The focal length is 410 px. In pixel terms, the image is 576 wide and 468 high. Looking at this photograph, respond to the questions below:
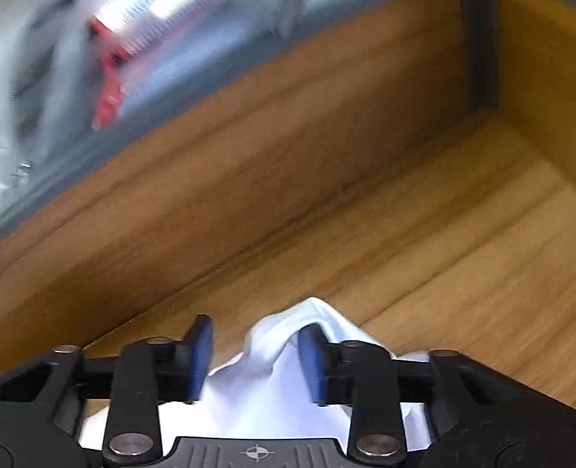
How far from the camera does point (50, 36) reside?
178mm

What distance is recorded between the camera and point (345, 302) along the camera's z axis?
24.9 centimetres

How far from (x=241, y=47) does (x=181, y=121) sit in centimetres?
5.8

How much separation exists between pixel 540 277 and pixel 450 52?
168 millimetres

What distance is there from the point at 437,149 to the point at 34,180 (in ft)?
0.890

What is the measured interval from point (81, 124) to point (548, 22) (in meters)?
0.275

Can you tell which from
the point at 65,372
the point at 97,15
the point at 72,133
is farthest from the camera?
the point at 72,133

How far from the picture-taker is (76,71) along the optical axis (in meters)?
0.196

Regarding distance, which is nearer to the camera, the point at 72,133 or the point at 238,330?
the point at 72,133

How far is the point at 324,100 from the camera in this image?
0.876 ft

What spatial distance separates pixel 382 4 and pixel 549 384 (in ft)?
0.793

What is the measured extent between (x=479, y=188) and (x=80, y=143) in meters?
0.252

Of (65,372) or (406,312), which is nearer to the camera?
(65,372)

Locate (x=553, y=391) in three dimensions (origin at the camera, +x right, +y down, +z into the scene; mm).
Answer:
(143, 84, 178)

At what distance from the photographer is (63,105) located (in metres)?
0.205

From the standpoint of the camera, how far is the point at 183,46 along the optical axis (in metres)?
0.210

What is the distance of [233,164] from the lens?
0.897ft

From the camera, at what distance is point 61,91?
20.0cm

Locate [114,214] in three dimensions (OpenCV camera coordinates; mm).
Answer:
(-115, -12, 259)

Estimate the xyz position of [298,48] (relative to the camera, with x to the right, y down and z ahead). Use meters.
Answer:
(0.008, -0.112, 0.235)

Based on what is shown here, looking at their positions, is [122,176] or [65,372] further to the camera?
[122,176]

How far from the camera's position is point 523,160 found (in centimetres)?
25.3

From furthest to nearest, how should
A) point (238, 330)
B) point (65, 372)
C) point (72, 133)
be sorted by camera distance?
point (238, 330) > point (72, 133) > point (65, 372)
